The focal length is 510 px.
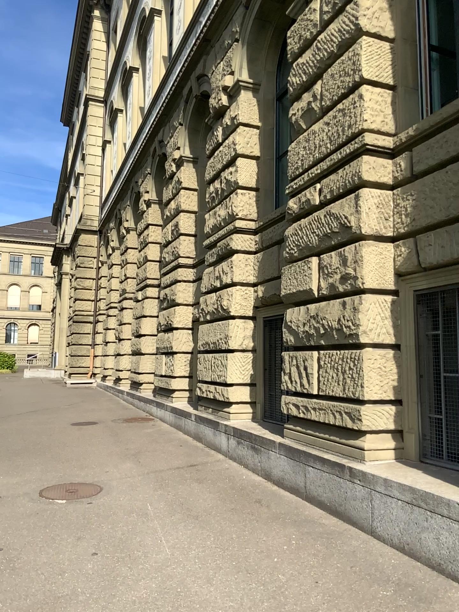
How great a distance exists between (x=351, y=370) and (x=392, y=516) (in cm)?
134

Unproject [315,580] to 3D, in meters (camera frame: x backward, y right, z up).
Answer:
(-3.49, 0.59, -1.92)

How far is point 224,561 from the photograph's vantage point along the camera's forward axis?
3670 millimetres

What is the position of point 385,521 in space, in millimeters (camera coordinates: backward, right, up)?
(-3973, 1215, -1723)

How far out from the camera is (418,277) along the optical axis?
4.58 metres

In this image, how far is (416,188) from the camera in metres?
4.54

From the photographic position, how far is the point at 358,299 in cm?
486

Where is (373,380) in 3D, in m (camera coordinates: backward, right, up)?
(-4.73, 1.34, -0.75)

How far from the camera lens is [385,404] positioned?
4672 mm

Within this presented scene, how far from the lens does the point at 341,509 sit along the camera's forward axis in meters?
4.41

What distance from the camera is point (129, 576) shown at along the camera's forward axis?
343cm

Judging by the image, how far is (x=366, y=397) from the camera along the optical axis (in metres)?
4.73

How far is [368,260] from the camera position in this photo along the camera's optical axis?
4.87 meters

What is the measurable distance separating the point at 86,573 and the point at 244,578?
41.6 inches
